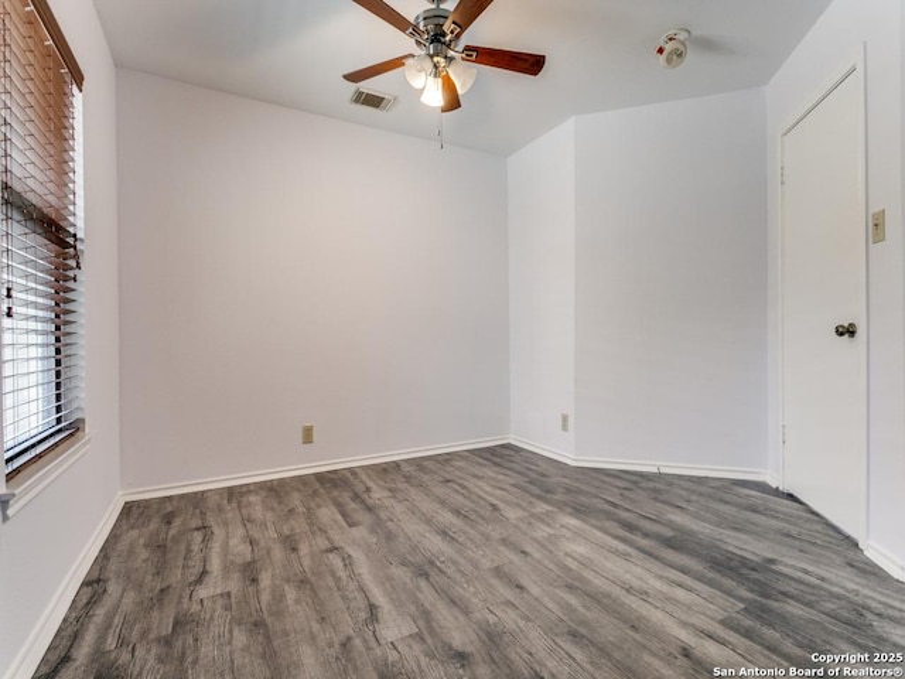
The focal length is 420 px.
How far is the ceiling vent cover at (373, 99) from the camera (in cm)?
289.8
